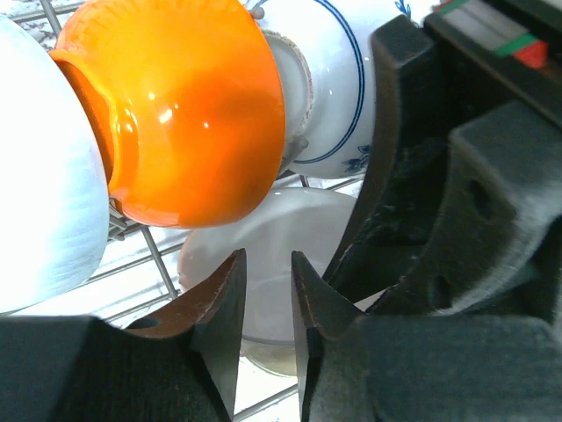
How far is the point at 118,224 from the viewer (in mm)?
233

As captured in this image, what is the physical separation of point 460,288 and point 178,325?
0.063 meters

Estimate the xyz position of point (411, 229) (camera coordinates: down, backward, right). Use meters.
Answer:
(0.005, -0.126, 0.047)

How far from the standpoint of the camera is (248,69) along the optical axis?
0.129m

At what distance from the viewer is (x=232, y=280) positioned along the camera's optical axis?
11.4 centimetres

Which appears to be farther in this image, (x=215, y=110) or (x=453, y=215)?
(x=215, y=110)

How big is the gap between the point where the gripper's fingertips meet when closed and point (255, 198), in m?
0.029

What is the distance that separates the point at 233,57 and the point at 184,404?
4.41 inches

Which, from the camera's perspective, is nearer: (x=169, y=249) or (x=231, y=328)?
(x=231, y=328)

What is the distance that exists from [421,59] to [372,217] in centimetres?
5.3

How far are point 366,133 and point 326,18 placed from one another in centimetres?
4.9

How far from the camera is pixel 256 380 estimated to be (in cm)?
29.3

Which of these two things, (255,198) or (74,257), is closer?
(74,257)

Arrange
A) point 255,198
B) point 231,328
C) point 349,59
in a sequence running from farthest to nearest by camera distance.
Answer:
1. point 255,198
2. point 349,59
3. point 231,328

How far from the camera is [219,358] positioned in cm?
9.7

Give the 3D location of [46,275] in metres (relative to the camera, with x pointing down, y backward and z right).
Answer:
(0.022, -0.124, -0.086)

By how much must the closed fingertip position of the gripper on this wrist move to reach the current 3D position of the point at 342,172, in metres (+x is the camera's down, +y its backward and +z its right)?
(-0.040, -0.023, 0.036)

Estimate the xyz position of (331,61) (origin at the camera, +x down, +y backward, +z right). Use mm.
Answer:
(-61, -136, 19)

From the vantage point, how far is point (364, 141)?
154mm

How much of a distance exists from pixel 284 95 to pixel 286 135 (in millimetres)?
17

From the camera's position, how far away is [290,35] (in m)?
0.136

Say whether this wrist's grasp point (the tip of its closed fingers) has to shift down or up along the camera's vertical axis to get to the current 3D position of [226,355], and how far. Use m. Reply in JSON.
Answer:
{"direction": "down", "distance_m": 0.025}

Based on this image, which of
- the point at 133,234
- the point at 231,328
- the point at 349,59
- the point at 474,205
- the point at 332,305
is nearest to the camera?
the point at 474,205

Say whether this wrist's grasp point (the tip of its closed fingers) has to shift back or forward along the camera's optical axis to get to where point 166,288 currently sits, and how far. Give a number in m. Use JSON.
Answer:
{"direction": "forward", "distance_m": 0.109}

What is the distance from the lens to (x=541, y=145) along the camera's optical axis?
5.3cm

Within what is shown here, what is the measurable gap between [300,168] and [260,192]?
0.106 ft

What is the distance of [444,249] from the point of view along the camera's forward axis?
0.080 m
